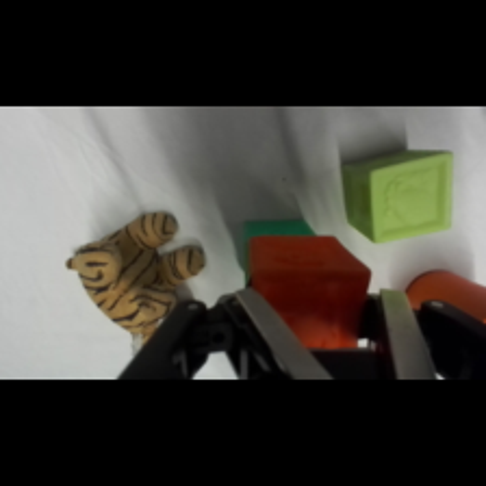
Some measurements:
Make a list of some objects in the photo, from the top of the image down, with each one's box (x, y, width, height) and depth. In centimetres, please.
1. teal green block: [343, 152, 110, 91], 18.2 cm
2. tiger plush toy: [67, 213, 137, 132], 20.2 cm
3. teal green block: [241, 219, 74, 61], 22.0 cm
4. orange object: [250, 236, 121, 113], 11.9 cm
5. orange object: [408, 271, 78, 52], 21.4 cm

